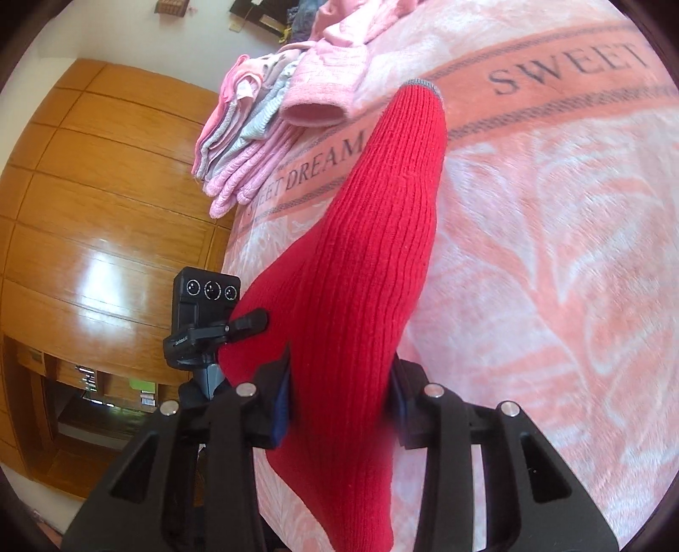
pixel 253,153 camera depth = 20 inches
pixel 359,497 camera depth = 3 inches
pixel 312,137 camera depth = 17 inches
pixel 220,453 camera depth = 2 inches
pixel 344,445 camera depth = 3 inches
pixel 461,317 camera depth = 6 inches
